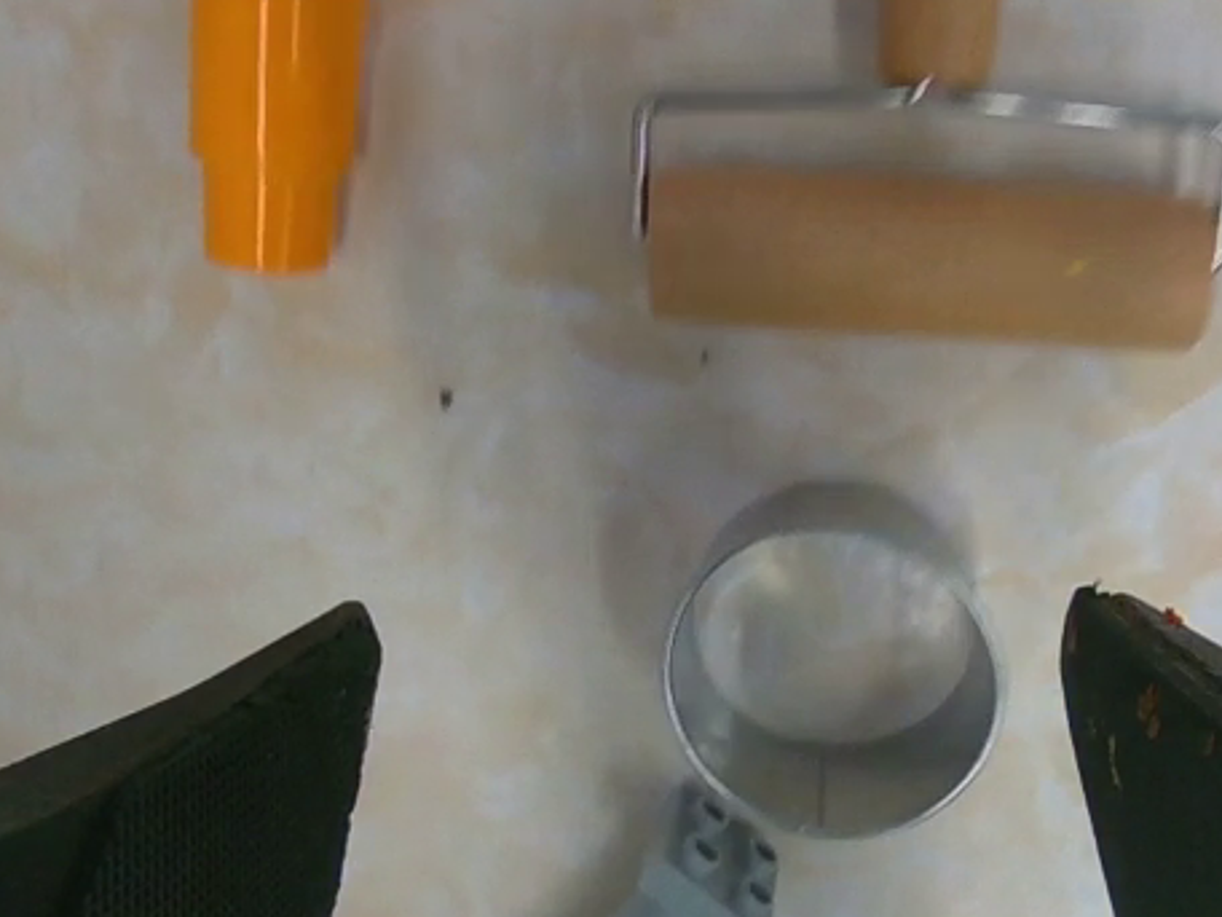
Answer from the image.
Which direction word would guide someone correctly about where the wooden roller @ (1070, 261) is relative to the orange handle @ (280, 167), right or left? right
A card covers exactly one half of the image, left or right. Which half must it be if the wooden roller is showing? left
If this photo were flipped top-to-bottom, on which side of centre would the orange handle be: right or left? left
